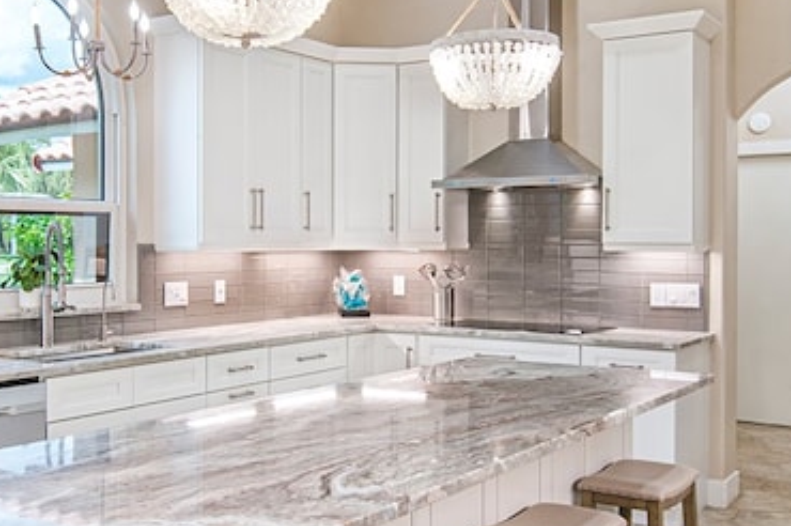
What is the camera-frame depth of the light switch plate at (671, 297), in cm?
528.9
